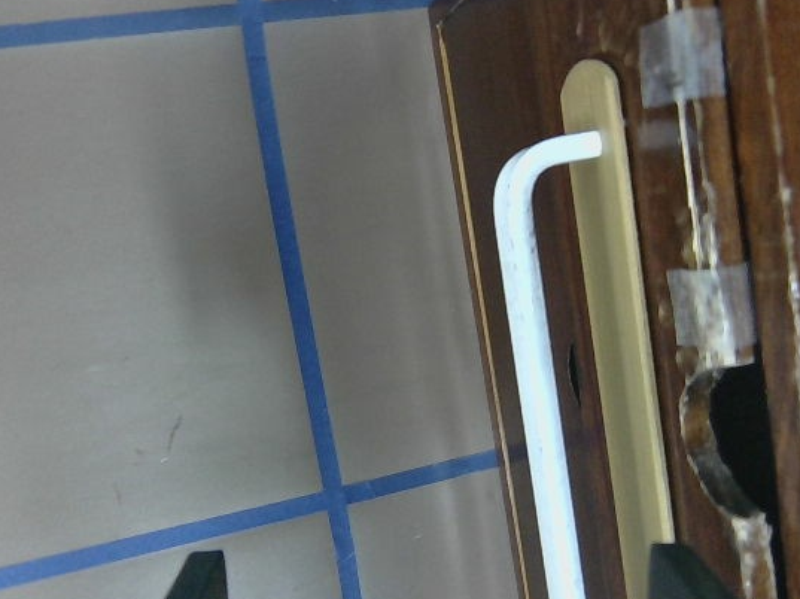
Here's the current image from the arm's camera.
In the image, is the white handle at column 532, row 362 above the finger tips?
Yes.
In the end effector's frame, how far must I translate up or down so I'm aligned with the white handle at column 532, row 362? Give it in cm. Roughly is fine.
Shift 4 cm up.
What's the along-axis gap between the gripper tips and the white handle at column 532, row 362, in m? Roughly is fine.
About 0.04 m.
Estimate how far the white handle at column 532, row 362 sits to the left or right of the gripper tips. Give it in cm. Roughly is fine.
Should be 3 cm to the right.
